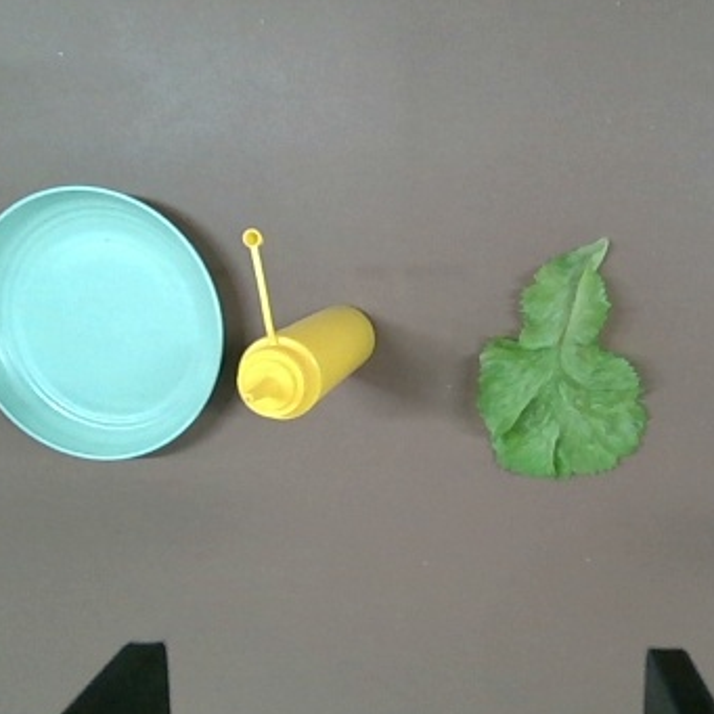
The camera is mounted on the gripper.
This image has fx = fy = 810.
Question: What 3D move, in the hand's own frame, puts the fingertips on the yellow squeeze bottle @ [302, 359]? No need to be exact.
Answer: left by 8 cm / up by 3 cm / forward by 29 cm

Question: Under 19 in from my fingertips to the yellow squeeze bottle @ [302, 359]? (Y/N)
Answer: Y

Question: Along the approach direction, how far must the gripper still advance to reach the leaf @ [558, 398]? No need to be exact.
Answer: 40 cm

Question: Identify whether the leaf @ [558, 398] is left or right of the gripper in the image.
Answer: right

